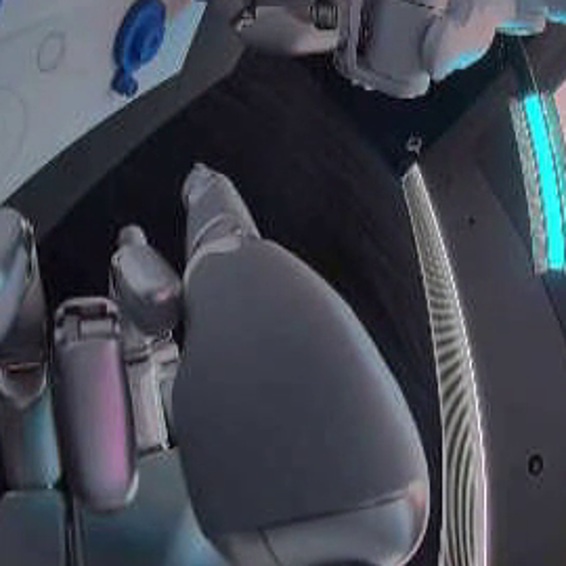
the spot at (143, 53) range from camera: 197 millimetres
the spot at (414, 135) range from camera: 2432 millimetres
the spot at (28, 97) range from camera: 115 millimetres
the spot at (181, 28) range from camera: 274 millimetres
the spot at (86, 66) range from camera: 158 millimetres
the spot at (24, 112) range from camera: 118 millimetres
